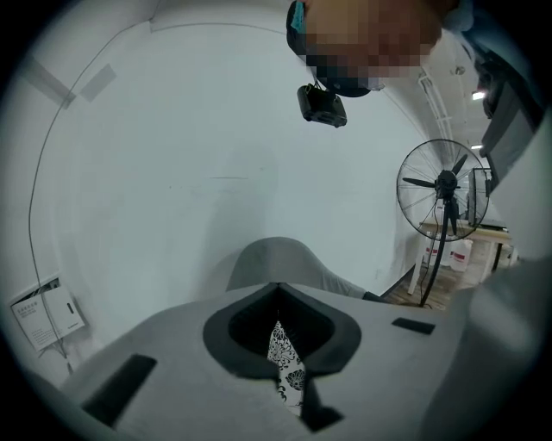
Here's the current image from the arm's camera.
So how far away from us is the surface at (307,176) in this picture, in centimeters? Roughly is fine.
50 cm
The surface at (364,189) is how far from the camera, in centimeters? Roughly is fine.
64 cm
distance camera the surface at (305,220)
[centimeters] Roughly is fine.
51 cm
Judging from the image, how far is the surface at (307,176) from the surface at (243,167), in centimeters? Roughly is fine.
25 cm
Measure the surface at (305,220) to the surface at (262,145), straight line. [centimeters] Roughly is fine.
33 cm
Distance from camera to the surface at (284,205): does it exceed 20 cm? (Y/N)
Y
